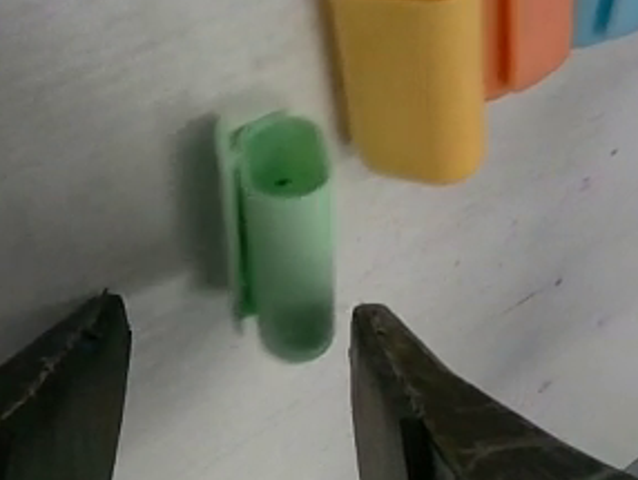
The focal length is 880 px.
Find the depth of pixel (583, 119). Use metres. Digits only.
0.213
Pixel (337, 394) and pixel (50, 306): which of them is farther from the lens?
pixel (337, 394)
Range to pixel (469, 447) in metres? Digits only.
0.085
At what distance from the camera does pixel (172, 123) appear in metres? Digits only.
0.137
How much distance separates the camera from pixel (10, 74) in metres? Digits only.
0.115
